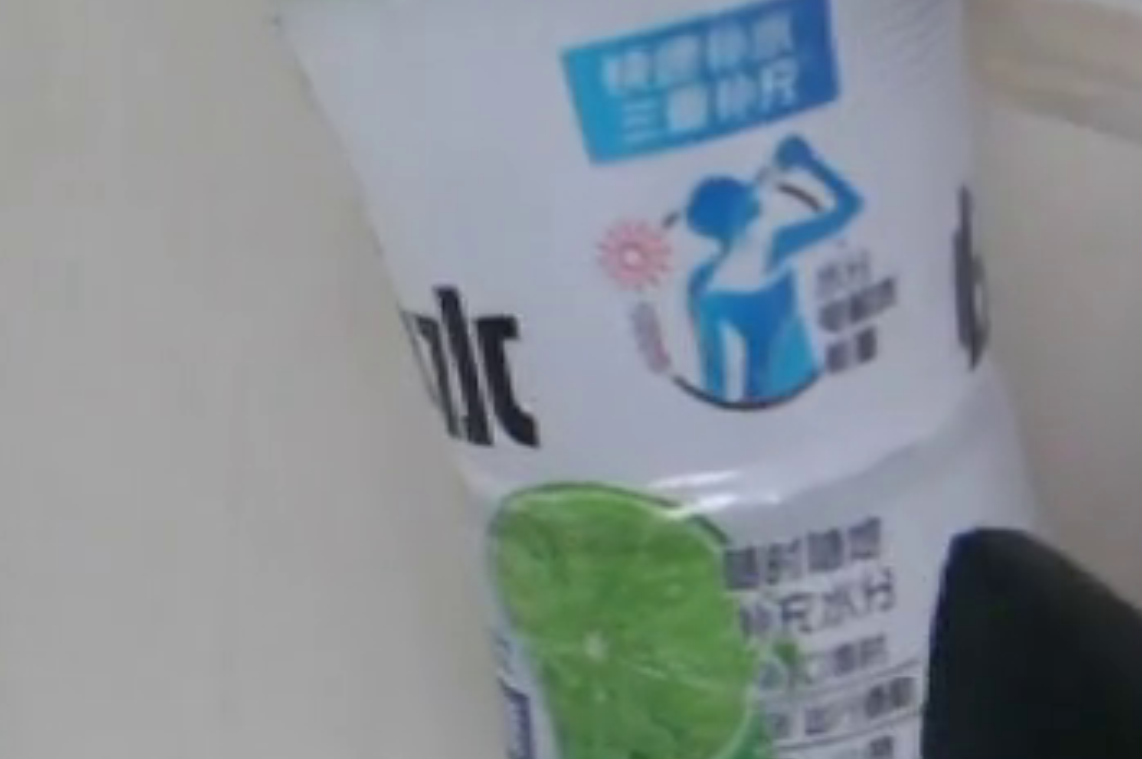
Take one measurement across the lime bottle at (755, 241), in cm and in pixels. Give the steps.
Real size ~ 5.9 cm
Edge pixels: (397, 287), (975, 214)
Size in pixels = sqrt((975 - 397)**2 + (287 - 214)**2) = 583 px
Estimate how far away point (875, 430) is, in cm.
15.6
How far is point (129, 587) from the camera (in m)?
0.10
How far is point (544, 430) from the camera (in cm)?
15.8
